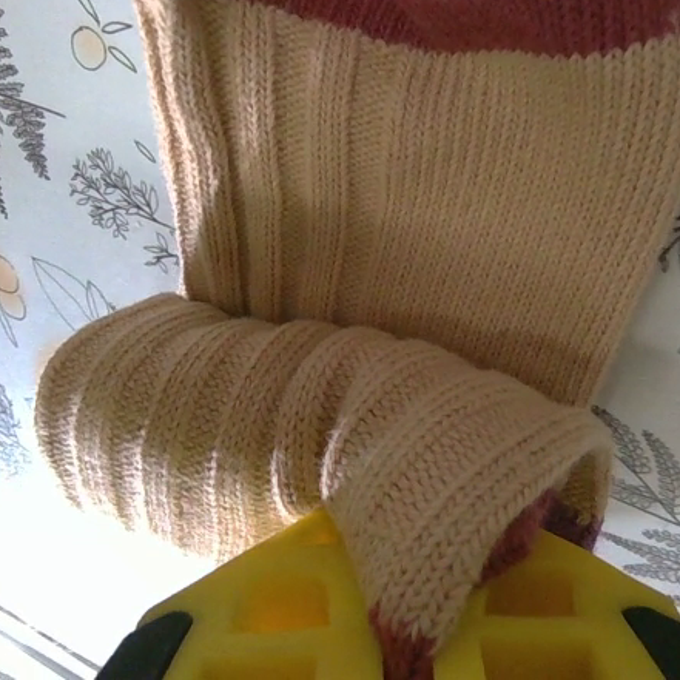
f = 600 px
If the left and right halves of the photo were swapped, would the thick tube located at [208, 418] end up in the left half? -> No
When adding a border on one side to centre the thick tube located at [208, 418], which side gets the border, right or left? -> Left
